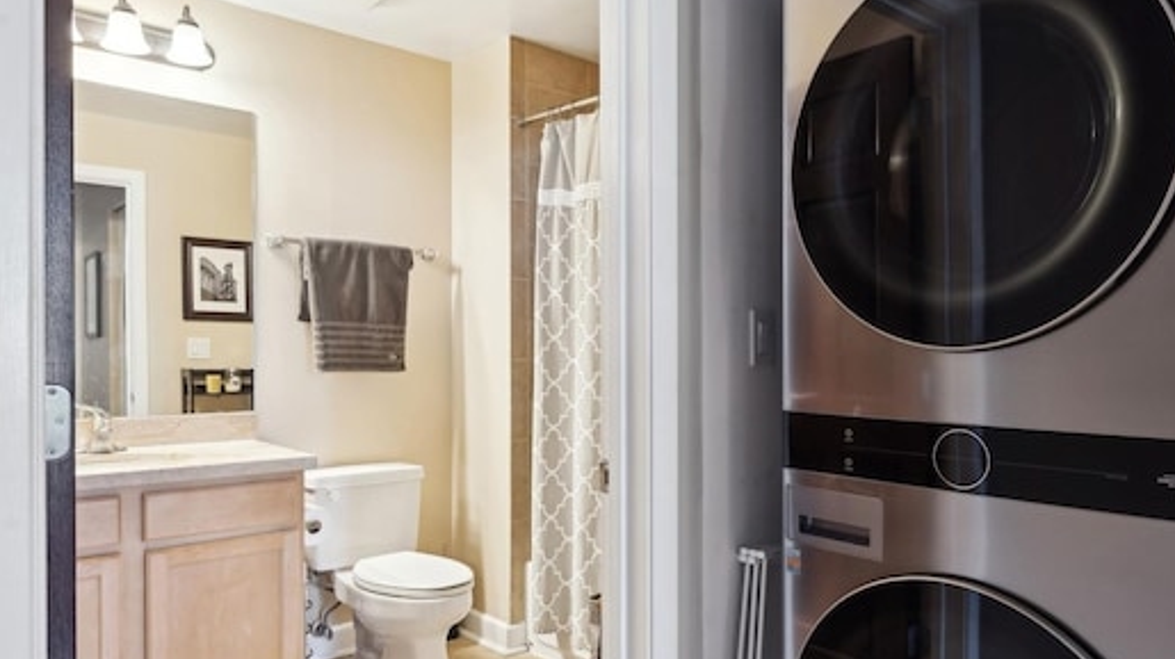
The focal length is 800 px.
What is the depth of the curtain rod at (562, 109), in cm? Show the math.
Edge pixels: (515, 122), (599, 102)
True size ≈ 33.5 cm
Apparent size = sqrt((599 - 515)^2 + (122 - 102)^2) = 86 px
Depth = focal length * true size / apparent size = 800 * 33.5 / 86 = 311.6 cm
